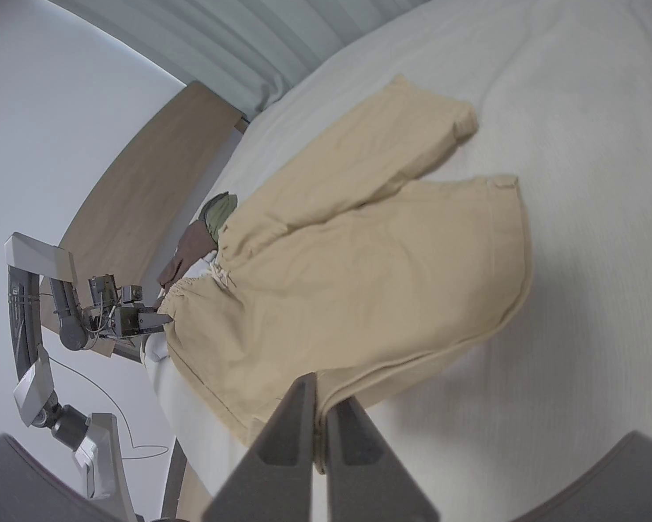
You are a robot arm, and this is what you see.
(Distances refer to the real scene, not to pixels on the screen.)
pixel (301, 257) / pixel (465, 86) distance ... 29.1 centimetres
depth offset pixel (219, 87) relative to pixel (465, 86) ... 84.6 centimetres
farther target (pixel (414, 340), pixel (255, 327)) ... Pixel (255, 327)
depth to pixel (301, 257) ... 24.9 centimetres
depth order pixel (282, 348) vs pixel (315, 191) - farther ... Pixel (315, 191)
